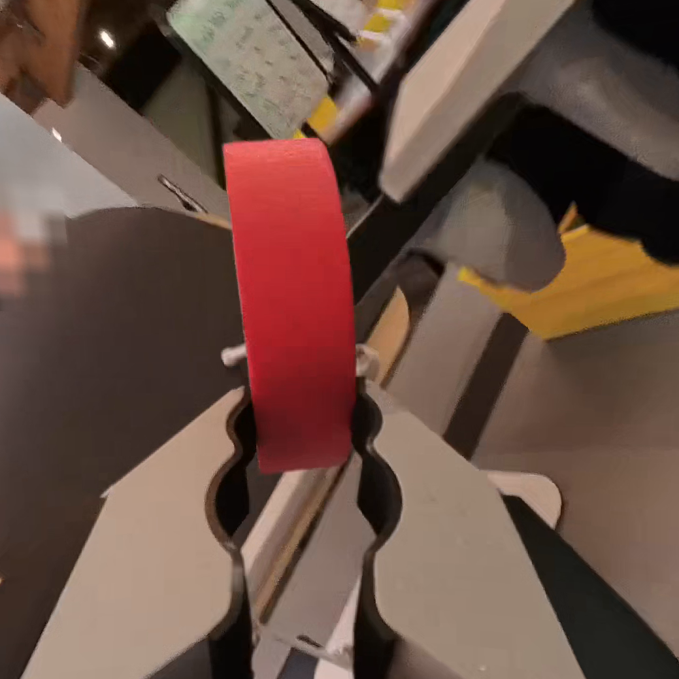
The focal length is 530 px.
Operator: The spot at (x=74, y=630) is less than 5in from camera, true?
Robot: Yes.
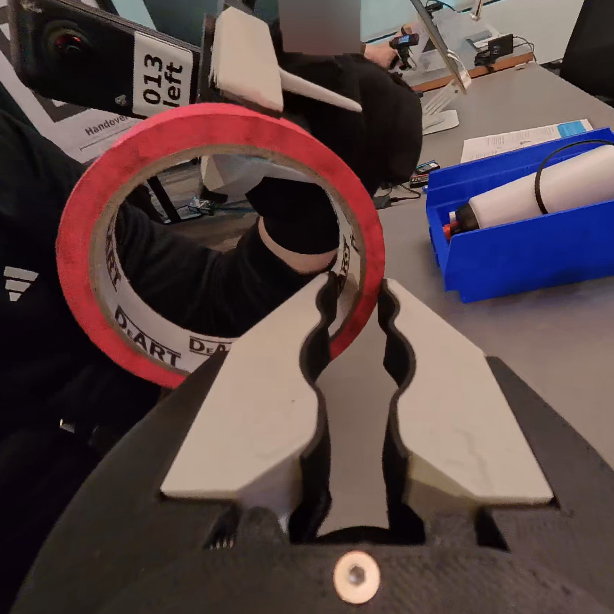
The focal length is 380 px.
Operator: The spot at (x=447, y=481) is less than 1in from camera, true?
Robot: No.
